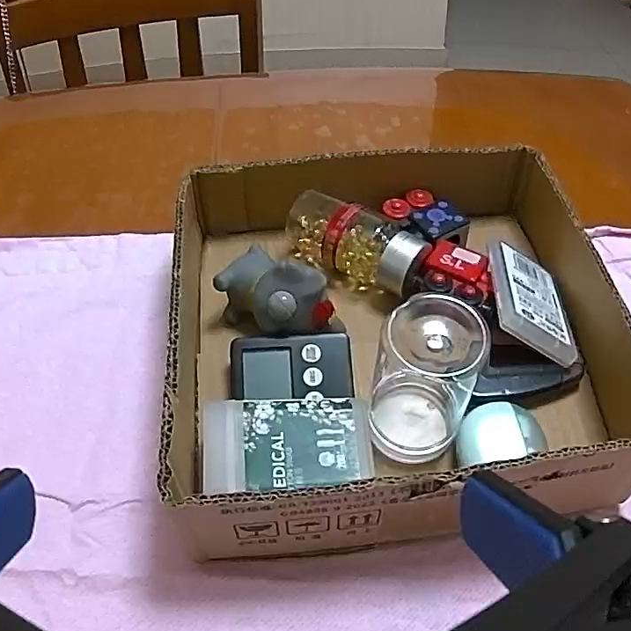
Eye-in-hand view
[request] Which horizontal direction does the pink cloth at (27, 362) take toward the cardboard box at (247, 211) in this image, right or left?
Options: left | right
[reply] right
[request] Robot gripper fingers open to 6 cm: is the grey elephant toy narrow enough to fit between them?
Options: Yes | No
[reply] Yes
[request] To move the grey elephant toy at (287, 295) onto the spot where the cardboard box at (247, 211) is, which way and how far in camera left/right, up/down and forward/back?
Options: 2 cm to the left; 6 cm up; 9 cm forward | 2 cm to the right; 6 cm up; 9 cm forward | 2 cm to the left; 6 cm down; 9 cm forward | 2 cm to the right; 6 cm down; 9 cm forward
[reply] 2 cm to the left; 6 cm up; 9 cm forward
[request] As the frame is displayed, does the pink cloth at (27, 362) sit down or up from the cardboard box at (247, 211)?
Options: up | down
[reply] down
